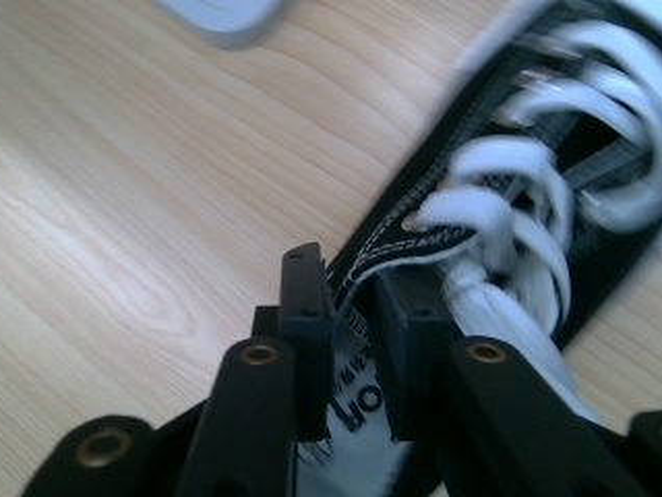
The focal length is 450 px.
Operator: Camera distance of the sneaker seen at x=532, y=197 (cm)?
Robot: 11.0 centimetres.
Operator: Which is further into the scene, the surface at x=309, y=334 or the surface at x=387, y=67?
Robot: The surface at x=387, y=67.
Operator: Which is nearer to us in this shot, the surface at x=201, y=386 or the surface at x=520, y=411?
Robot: The surface at x=520, y=411.
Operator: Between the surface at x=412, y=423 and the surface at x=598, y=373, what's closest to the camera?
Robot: The surface at x=412, y=423.
